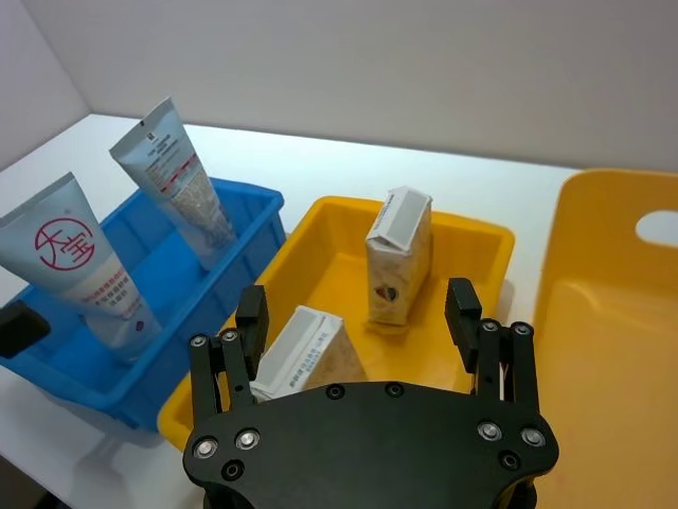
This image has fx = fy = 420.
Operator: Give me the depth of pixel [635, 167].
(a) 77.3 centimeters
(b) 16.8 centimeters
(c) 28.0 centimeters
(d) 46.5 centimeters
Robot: d
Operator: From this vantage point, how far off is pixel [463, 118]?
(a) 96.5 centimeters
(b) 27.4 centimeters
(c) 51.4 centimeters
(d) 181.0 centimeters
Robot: c
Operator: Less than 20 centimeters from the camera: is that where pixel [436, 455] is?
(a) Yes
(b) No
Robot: a
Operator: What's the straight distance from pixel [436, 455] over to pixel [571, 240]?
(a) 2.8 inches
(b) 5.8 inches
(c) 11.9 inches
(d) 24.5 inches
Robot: c
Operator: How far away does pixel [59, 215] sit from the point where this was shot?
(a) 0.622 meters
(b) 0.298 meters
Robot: b
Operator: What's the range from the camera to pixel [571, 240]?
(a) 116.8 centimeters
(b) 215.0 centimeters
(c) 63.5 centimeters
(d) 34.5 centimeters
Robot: d
